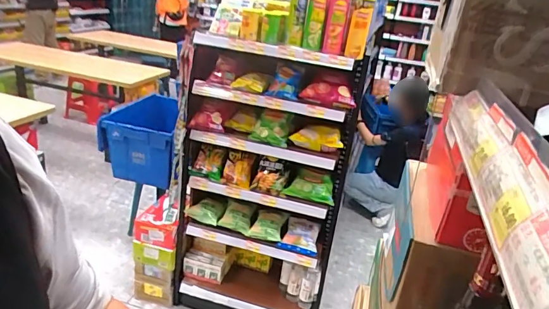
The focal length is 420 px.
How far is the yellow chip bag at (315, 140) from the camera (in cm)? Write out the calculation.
Edges: (288, 137), (343, 144)
Real span ≈ 22.5 cm
Span in pixels = √((343 − 288)² + (144 − 137)²) = 55 px
Depth = focal length × real span / span in pixels = 420 × 22.5 / 55 = 171.8 cm
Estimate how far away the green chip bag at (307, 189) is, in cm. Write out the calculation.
Edges: (281, 191), (333, 203)
Real span ≈ 22.9 cm
Span in pixels = √((333 − 281)² + (203 − 191)²) = 53 px
Depth = focal length × real span / span in pixels = 420 × 22.9 / 53 = 181.5 cm
